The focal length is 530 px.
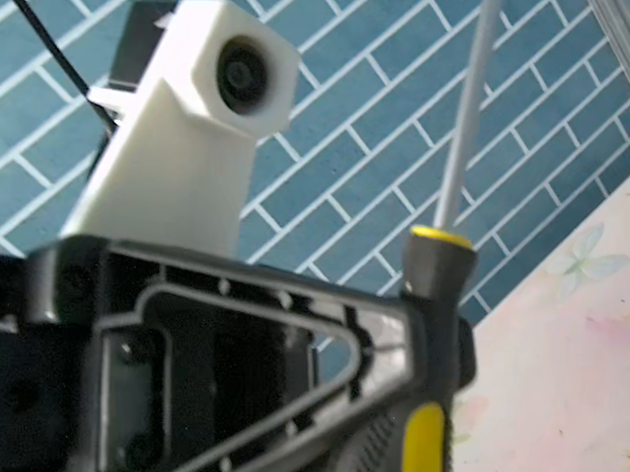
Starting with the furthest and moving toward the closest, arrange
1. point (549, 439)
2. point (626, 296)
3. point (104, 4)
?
point (104, 4)
point (626, 296)
point (549, 439)

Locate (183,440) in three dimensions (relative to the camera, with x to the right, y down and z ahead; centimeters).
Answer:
(-2.7, 4.3, 13.2)

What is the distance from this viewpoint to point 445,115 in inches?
24.11

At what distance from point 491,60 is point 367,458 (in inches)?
23.00

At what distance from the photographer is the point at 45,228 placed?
1.996 feet

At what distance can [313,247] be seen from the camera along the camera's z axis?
0.634 metres

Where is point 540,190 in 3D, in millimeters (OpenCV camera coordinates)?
(288, -55, 636)

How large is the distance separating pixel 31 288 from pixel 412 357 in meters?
0.081

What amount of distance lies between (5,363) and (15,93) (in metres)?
0.511

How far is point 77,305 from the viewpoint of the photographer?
13.2 cm

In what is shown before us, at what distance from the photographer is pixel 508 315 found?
1.880 feet

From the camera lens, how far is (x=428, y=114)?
0.611 m

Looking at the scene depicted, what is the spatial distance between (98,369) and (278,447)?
4.1 centimetres

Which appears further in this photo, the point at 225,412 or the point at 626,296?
the point at 626,296

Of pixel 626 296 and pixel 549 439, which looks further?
pixel 626 296

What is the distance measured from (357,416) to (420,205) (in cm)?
53.8

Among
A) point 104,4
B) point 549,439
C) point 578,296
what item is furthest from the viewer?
point 104,4

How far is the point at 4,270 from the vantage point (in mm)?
152

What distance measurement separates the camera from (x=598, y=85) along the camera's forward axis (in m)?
0.613

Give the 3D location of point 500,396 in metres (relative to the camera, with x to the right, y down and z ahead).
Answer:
(0.178, 0.146, 0.484)

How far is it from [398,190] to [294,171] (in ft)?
0.382

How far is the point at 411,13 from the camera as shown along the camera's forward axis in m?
0.591
